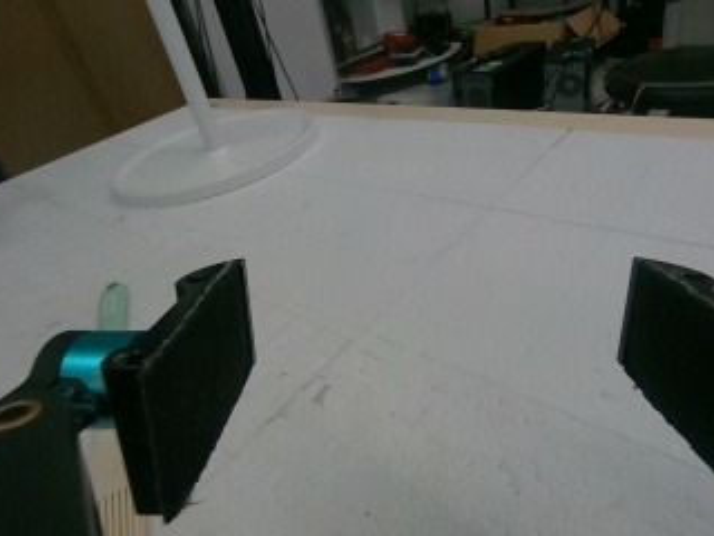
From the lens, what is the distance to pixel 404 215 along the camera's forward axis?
0.316m

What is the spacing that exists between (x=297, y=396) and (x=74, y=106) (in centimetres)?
199.8

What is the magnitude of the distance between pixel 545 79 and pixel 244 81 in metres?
1.002

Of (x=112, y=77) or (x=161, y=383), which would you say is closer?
(x=161, y=383)

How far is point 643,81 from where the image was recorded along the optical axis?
0.970 meters

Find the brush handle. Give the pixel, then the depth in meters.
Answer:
(117, 304), 0.299 meters

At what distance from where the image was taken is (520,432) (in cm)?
16.7

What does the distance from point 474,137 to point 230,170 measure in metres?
0.211

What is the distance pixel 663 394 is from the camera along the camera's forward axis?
3.30 inches

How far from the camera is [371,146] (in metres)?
0.437

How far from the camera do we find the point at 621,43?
242.2 centimetres

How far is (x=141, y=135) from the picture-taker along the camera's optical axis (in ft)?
2.209

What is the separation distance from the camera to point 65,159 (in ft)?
2.127

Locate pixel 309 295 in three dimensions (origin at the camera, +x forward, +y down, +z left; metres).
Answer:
(0.267, 0.015, 0.026)

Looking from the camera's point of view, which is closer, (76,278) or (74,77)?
(76,278)

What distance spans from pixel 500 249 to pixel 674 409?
18.4 centimetres

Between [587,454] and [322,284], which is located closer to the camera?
[587,454]

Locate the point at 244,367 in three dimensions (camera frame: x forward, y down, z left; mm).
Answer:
(96, 19, 22)
